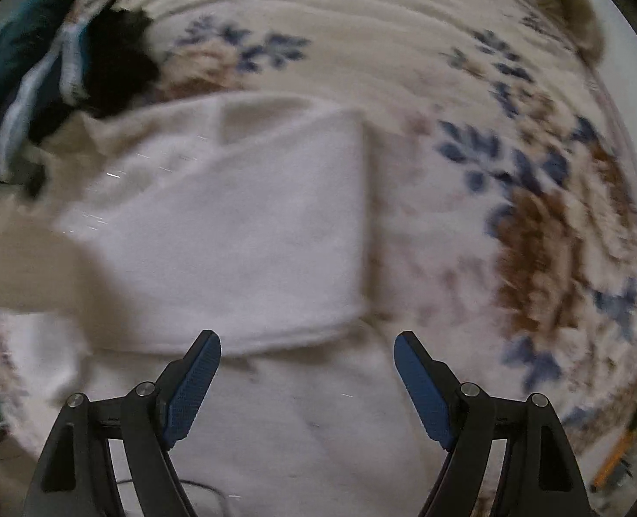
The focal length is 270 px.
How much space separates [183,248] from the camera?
20.1cm

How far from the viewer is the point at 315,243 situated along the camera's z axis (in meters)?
0.200

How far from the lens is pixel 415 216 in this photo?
0.208 meters

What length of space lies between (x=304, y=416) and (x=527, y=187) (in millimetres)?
309

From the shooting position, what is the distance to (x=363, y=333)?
0.680 ft

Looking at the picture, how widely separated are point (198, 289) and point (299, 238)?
0.307 ft

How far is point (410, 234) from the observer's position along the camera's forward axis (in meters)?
0.208

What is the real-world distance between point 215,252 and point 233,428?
0.172 metres

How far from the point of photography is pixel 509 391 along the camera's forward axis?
19.7 cm

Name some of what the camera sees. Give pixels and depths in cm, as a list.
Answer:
- garment (238, 246): 20.2 cm

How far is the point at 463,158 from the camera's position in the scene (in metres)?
0.208

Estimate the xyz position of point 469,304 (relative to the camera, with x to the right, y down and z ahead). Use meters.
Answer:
(0.131, 0.039, 0.201)

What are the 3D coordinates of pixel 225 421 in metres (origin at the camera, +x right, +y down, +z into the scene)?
(-0.090, 0.161, 0.214)

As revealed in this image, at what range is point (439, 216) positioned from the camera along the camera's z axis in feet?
0.679

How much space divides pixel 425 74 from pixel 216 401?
1.297 ft
